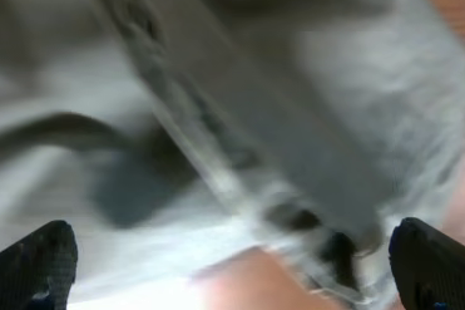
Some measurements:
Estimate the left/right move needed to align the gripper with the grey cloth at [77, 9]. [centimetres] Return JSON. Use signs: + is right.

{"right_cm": -5}

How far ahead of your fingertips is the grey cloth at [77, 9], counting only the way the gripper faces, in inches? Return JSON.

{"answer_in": 3}

